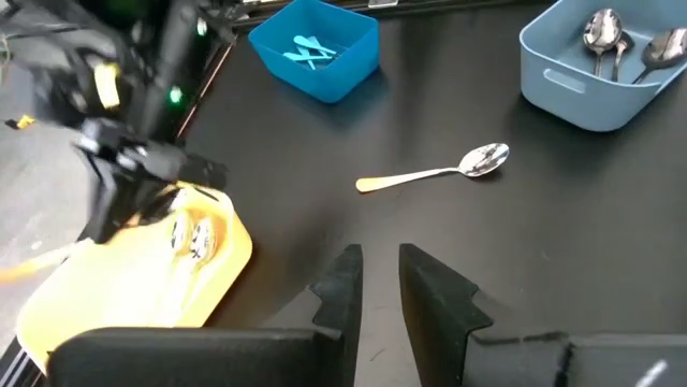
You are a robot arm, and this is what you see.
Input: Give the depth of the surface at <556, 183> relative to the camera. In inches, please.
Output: approx. 13.9 in
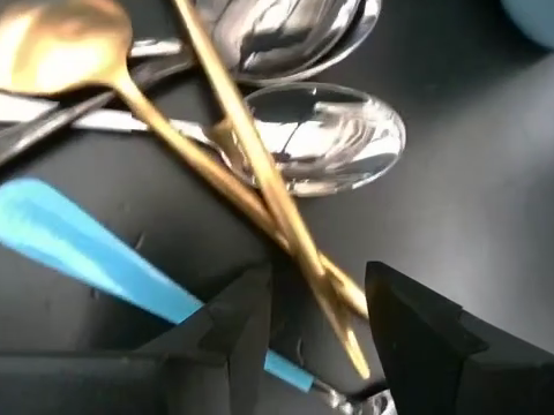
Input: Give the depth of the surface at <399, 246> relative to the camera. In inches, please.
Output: approx. 5.1 in
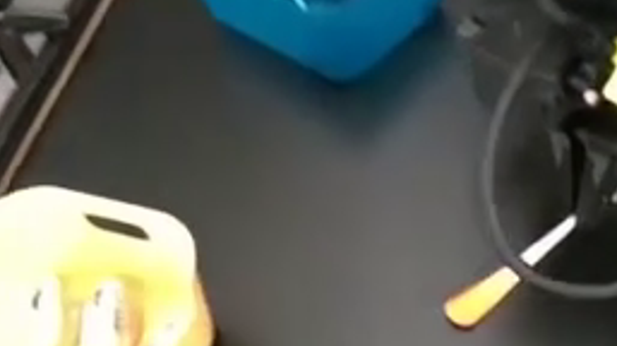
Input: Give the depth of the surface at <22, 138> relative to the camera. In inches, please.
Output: approx. 23.8 in
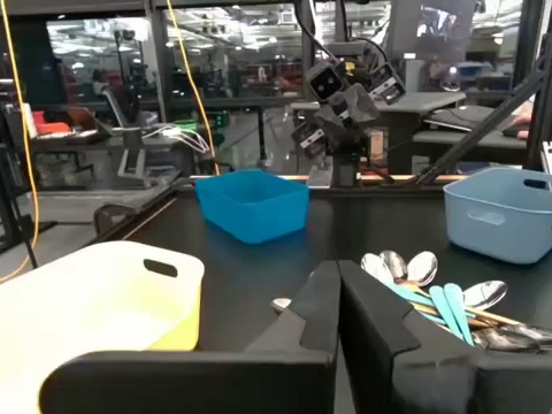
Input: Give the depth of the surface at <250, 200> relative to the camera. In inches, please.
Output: approx. 28.7 in
